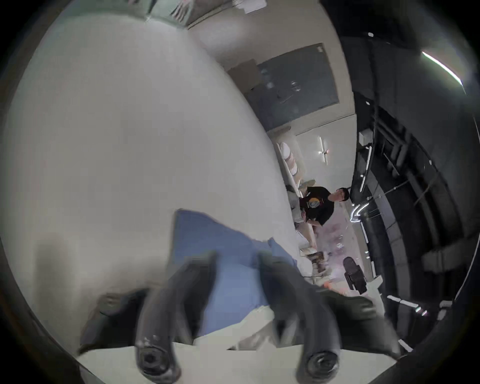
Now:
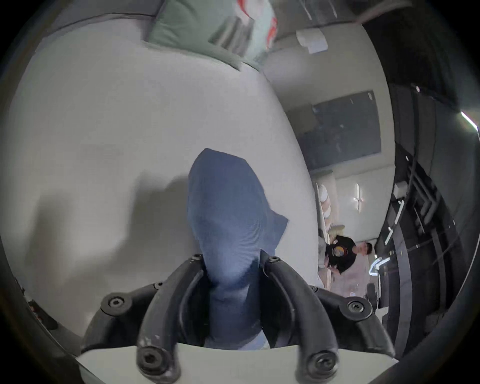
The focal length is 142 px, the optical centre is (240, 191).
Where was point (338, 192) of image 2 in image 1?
[301, 148]
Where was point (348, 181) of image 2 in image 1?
[309, 135]
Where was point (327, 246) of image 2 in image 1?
[300, 200]
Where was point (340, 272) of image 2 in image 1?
[321, 224]
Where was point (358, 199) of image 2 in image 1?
[323, 152]
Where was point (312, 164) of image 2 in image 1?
[269, 123]
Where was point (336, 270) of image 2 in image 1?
[316, 222]
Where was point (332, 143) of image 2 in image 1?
[285, 99]
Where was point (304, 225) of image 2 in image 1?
[254, 163]
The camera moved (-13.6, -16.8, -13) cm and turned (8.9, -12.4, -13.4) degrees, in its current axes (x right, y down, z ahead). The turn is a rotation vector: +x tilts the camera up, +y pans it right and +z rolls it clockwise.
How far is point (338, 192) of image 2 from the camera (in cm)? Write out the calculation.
Match in image 1: (301, 148)
Lens distortion: too large to triangulate
Depth ≈ 324.1 cm
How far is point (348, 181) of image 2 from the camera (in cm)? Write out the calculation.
Match in image 1: (309, 135)
Lens distortion: too large to triangulate
Depth ≈ 292.8 cm
